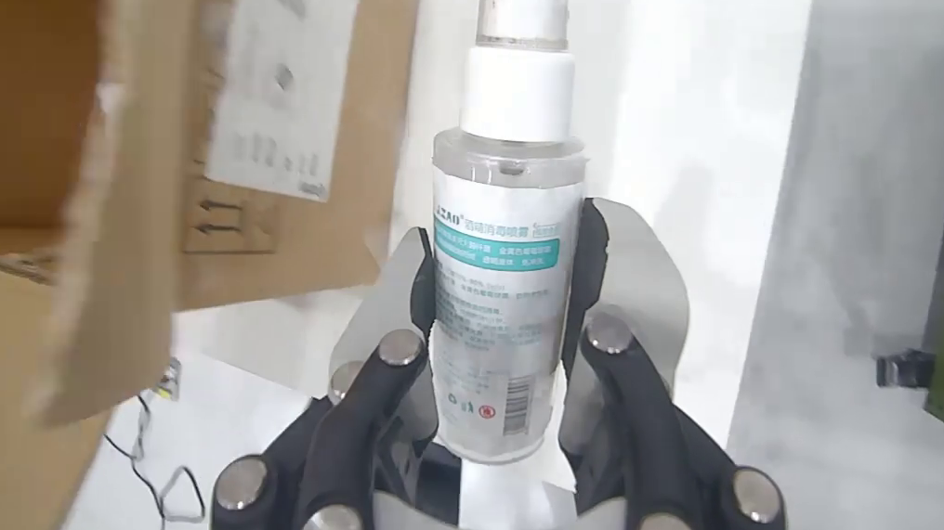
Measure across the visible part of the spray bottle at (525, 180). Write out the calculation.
Real size ≈ 3.7 cm
Endpoints: (432, 179), (583, 181)
Size in the image = √((583 - 432)² + (181 - 179)²) = 151 px
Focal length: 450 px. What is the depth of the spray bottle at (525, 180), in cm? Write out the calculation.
Depth = focal length · real size / size in the image = 450 · 3.7 / 151 = 11.0 cm
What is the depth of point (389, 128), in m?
0.30
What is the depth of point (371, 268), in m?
0.31
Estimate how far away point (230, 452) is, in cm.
116.7
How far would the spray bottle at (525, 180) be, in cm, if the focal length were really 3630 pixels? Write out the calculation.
Depth = focal length · real size / size in the image = 3630 · 3.7 / 151 = 88.9 cm
